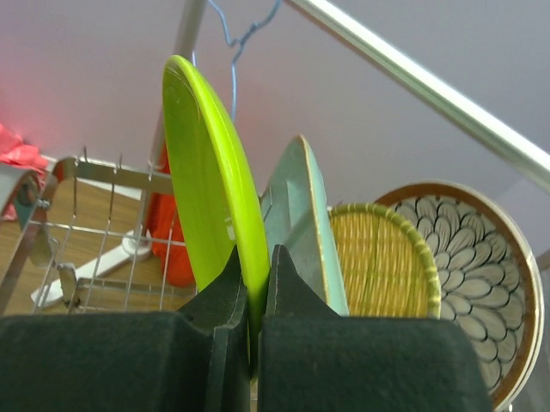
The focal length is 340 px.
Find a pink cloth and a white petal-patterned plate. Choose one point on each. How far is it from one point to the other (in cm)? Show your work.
Pink cloth: pixel (15, 154), depth ~ 63.0 cm
White petal-patterned plate: pixel (491, 289), depth ~ 25.3 cm
Gap across the image ~ 67.7 cm
Depth gap = 63.0 - 25.3 = 37.7 cm
Distance = sqrt(gap across the image**2 + depth gap**2) = sqrt(67.7**2 + 37.7**2) = 77.5 cm
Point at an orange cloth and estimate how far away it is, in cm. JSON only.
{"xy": [180, 276], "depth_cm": 52.9}
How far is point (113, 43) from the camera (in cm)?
53.4
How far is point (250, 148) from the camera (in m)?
0.66
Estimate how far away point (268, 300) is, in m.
0.09
